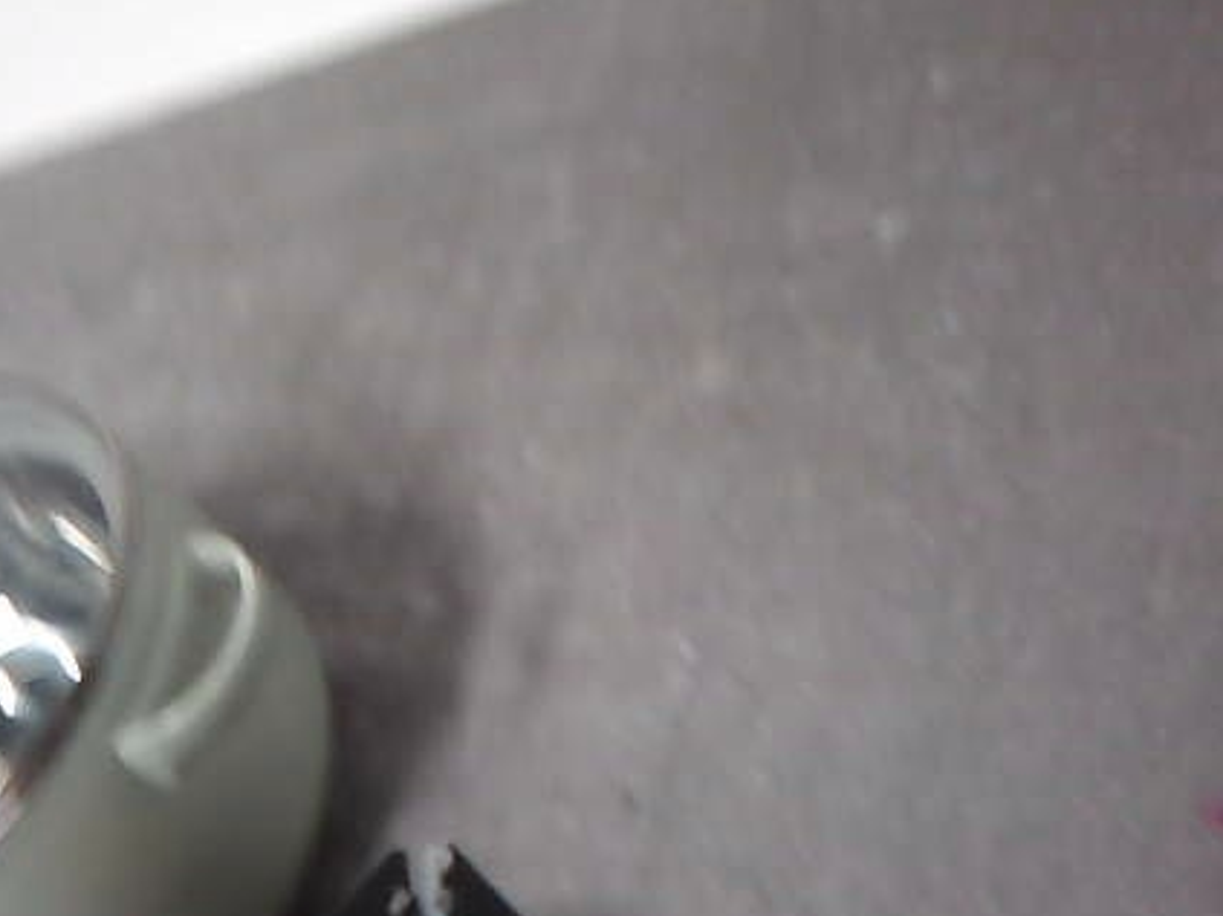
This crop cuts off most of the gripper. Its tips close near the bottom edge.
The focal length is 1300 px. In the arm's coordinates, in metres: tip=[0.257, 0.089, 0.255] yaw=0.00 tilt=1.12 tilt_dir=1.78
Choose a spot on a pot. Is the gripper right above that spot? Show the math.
Pot: pixel (143, 871)
Spot straight below the gripper: below the image
Gap right in the image ≈ -0.154 m
Gap up in the image ≈ 0.120 m
Image right, in the arm's axes = (cos(yaw), sin(yaw)) = (cos(0.00), sin(0.00)) = (1.000, 0.000)
Image up, in the arm's axes = (-sin(yaw), cos(yaw)) = (0.000, 1.000)
Move = gap right × image right + gap up × image up = -0.154 × (1.000, 0.000) + 0.120 × (0.000, 1.000) = (-0.154, 0.120) m
New position = tip + move = (0.257, 0.089) + (-0.154, 0.120) = (0.103, 0.209) m
Length of the move = √((-0.154)² + 0.120²) = 0.195 m
Lined up (within 0.02 m)? 0.195 ≥ 0.02, so no
